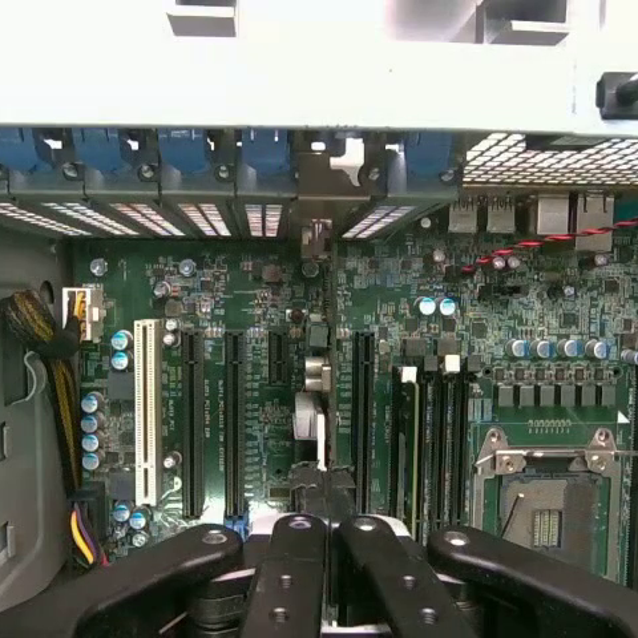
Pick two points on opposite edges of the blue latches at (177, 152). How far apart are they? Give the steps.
Actual size ≈ 1.1 cm
Opposite edges: (161, 152), (206, 152)
Size in pixels = 206 − 161 = 45 px
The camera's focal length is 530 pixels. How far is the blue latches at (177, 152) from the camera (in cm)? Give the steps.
Distance from the camera = focal length × actual size / size in pixels = 530 × 1.1 / 45 = 13.0 cm
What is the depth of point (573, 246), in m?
0.23
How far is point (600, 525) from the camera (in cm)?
26.4
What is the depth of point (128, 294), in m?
0.25
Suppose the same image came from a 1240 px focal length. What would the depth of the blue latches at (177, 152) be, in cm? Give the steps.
Distance from the camera = focal length × actual size / size in pixels = 1240 × 1.1 / 45 = 30.3 cm
